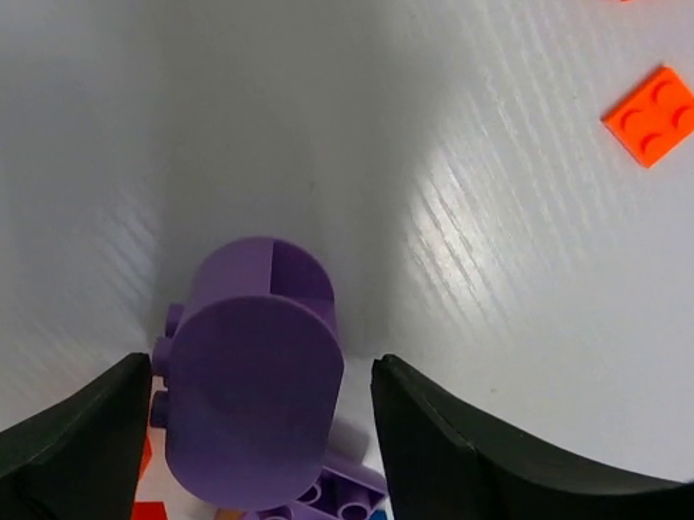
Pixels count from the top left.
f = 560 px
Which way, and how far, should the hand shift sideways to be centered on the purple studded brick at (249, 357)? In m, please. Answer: 0.002 to the left
